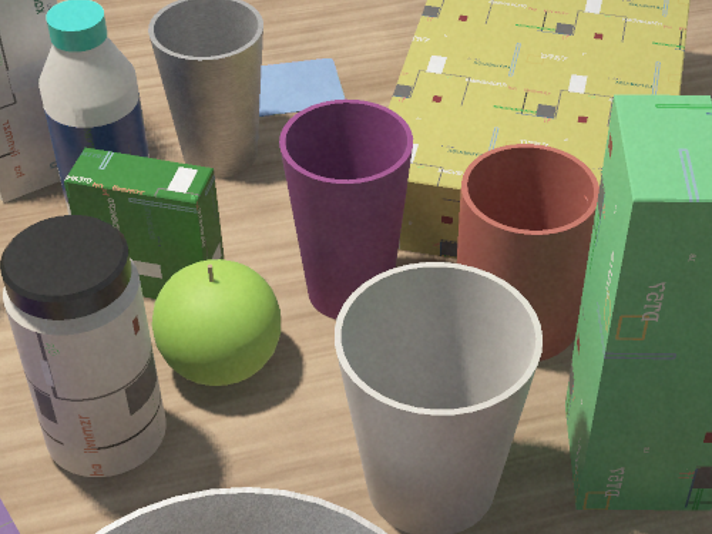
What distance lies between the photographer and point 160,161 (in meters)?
0.703

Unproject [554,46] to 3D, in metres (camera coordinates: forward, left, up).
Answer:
(0.818, -0.124, 0.137)

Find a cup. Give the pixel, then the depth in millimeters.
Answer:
(346, 211), 659 millimeters

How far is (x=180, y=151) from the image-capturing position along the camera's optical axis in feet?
2.736

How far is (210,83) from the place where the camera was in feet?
2.480

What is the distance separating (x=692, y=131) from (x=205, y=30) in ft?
1.208

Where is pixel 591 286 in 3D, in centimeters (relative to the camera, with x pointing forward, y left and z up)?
(59.4, -10.7, -0.9)

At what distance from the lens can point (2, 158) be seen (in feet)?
2.559

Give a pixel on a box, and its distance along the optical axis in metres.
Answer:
(150, 210), 0.692 metres

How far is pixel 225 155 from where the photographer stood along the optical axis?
80.2 cm

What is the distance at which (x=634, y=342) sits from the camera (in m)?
0.548

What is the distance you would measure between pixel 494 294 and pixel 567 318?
105 mm

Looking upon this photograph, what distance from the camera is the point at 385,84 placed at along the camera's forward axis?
34.73 inches

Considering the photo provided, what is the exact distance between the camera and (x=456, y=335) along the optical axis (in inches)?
24.55
